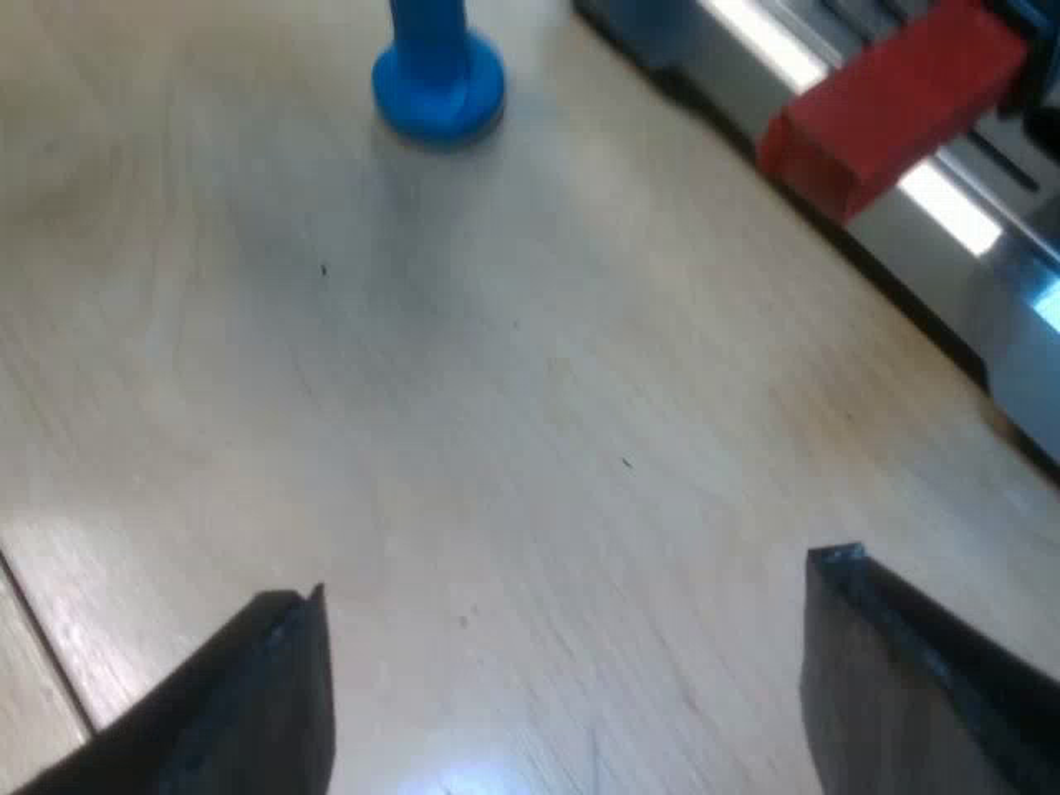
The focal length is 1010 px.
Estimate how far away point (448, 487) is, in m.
0.330
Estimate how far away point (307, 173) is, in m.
0.385
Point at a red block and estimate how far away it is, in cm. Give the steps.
Pixel: (840, 144)
Edge pixels: (856, 58), (929, 153)
Size in pixels = √((929 - 856)² + (153 - 58)²) = 120 px
Actual size ≈ 2.3 cm
Distance from the camera = focal length · actual size / size in pixels = 1010 · 2.3 / 120 = 19.4 cm
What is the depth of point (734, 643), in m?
0.306
